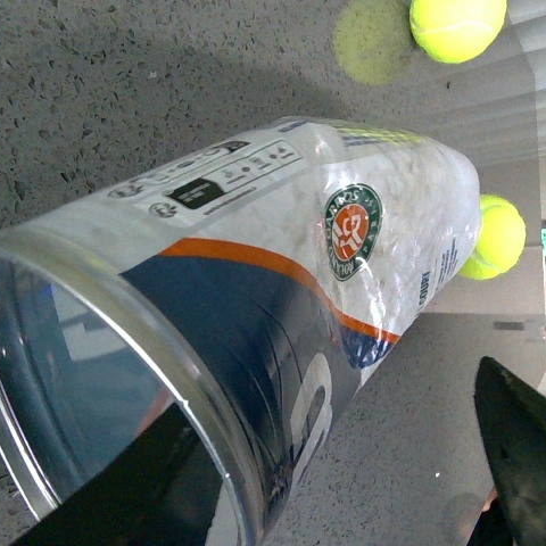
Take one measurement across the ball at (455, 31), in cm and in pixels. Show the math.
True size ≈ 6.0 cm
Opposite edges: (412, 31), (498, 31)
Apparent size = 498 − 412 = 86 px
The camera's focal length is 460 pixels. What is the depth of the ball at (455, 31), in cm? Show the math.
Distance from the camera = focal length × true size ÷ apparent size = 460 × 6.0 ÷ 86 = 32.1 cm
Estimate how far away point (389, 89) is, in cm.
30.8
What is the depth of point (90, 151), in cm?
12.6
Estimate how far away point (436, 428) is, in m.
0.383
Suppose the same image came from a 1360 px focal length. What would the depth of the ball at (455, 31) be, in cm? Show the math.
Distance from the camera = focal length × true size ÷ apparent size = 1360 × 6.0 ÷ 86 = 94.9 cm
